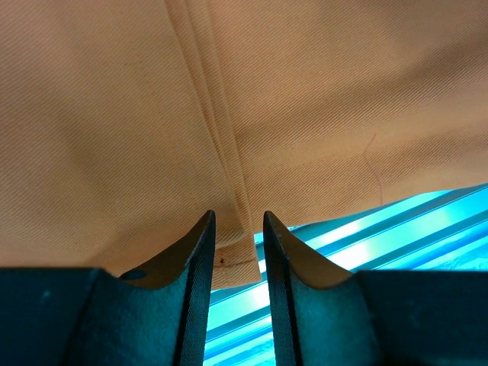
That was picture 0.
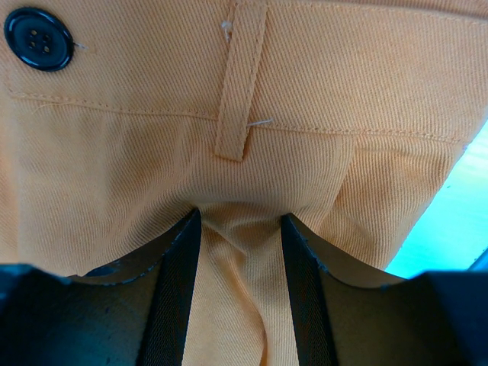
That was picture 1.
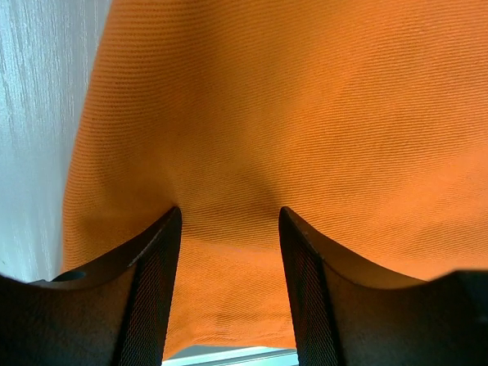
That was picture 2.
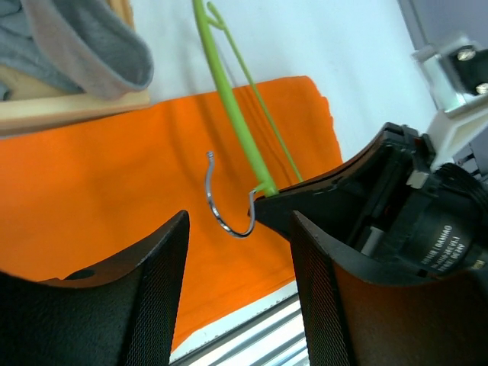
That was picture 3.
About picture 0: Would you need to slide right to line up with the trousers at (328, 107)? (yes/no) yes
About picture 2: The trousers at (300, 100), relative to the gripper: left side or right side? right
